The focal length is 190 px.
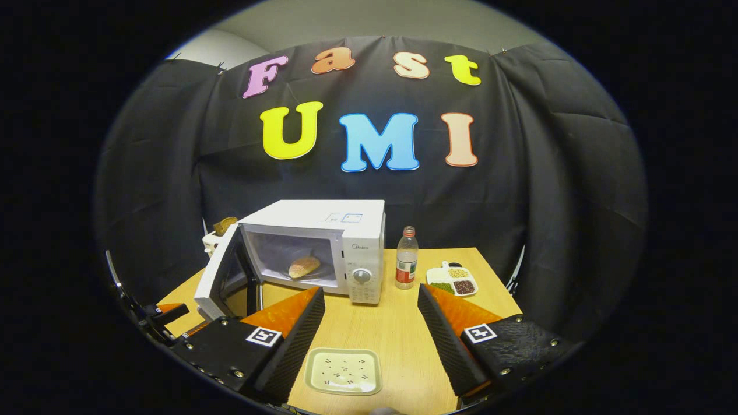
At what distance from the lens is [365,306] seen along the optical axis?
0.437 meters

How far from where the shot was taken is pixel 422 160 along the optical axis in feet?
2.520

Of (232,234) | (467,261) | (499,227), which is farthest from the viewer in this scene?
(499,227)

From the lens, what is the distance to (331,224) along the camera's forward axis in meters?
0.423

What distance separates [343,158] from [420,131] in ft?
1.214

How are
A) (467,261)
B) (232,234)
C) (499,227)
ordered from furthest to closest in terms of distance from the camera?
(499,227) > (467,261) > (232,234)

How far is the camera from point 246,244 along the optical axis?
0.444m

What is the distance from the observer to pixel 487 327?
5.9 cm

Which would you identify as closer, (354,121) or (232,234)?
(232,234)

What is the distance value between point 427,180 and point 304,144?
0.584 meters

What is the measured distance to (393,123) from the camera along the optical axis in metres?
0.741

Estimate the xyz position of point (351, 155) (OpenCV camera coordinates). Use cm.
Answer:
(-7.8, -26.0, 78.9)

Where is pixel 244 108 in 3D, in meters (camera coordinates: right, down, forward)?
(-0.696, -0.638, 0.727)

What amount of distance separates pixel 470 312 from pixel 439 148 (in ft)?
2.610

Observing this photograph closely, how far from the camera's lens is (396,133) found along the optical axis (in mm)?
752

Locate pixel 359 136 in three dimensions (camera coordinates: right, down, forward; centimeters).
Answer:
(-4.0, -35.6, 76.6)

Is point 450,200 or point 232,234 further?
point 450,200

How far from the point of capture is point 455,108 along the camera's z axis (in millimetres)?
687

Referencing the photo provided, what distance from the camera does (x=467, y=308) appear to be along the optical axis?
0.295 ft

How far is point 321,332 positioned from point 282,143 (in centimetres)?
86.9

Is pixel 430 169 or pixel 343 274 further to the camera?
pixel 430 169

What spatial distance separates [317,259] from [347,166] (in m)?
0.483

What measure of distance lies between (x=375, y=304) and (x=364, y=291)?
7.5 centimetres
